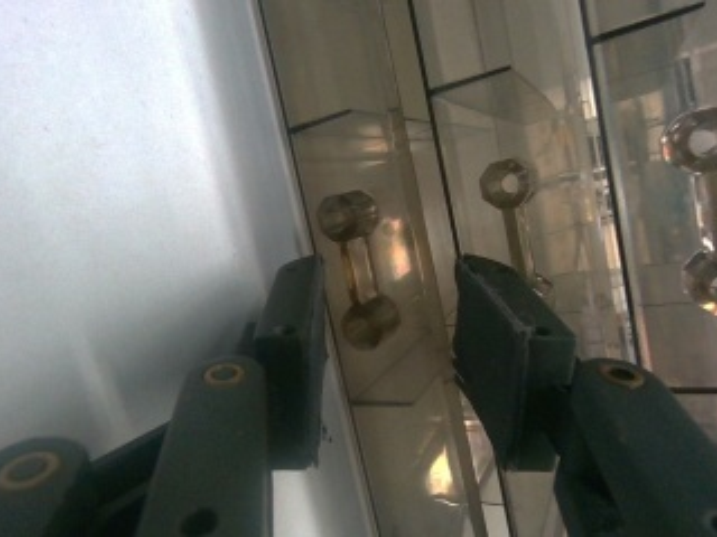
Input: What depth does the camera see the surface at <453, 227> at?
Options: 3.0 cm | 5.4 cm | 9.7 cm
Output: 9.7 cm
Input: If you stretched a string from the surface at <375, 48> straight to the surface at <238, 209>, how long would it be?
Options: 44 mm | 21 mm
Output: 44 mm
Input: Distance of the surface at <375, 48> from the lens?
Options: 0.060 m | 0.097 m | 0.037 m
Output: 0.097 m
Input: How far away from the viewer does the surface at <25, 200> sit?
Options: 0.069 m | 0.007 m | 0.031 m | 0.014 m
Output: 0.069 m
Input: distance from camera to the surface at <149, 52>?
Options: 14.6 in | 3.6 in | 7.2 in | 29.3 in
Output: 3.6 in
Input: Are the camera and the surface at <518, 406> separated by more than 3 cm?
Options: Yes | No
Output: Yes
